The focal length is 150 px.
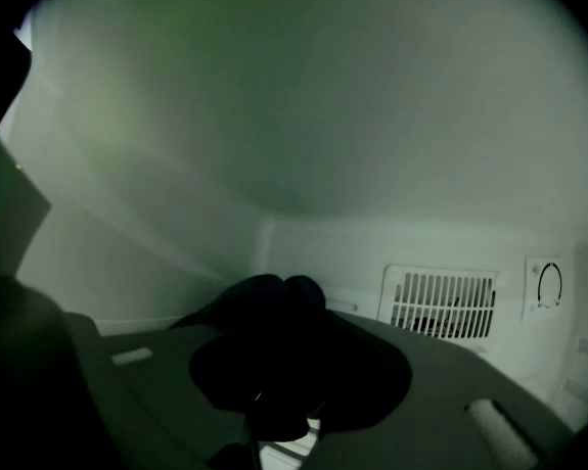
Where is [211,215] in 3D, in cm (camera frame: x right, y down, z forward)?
(-6.3, -1.5, 11.0)

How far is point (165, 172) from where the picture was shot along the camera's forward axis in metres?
0.071

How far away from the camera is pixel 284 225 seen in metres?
0.146

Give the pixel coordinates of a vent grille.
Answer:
(444, 301)

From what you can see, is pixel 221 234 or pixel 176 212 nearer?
pixel 176 212

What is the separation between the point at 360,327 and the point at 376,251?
59mm

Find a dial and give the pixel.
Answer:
(548,284)

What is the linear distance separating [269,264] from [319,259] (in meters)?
0.050

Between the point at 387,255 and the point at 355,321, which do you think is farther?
the point at 387,255

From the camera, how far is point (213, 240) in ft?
0.373

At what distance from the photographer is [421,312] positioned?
0.083 m

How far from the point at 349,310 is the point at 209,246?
11.7 centimetres

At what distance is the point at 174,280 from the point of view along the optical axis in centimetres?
8.7

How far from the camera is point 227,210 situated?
0.121 m

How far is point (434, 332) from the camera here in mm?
74

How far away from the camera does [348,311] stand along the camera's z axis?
107 mm

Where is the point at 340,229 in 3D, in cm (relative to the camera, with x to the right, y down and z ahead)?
(3.7, -0.5, 12.2)

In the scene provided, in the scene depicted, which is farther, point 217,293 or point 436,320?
point 217,293

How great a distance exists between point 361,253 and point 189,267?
0.415 feet

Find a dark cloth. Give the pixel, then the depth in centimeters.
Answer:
(264, 297), 8.8 centimeters
